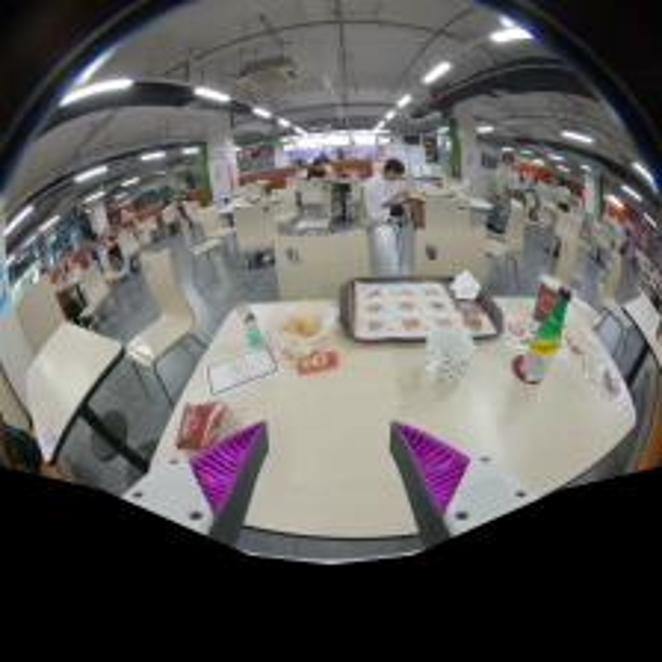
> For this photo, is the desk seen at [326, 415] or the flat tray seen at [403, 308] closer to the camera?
The desk.
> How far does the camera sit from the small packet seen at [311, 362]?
~0.53 m.
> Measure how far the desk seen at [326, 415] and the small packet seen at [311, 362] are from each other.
~0.13 m.
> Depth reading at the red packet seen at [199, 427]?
~0.38 m.
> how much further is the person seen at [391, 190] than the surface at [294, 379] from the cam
~1.78 m.
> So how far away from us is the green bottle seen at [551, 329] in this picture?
~0.35 m.
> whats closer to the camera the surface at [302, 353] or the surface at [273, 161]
The surface at [302, 353].
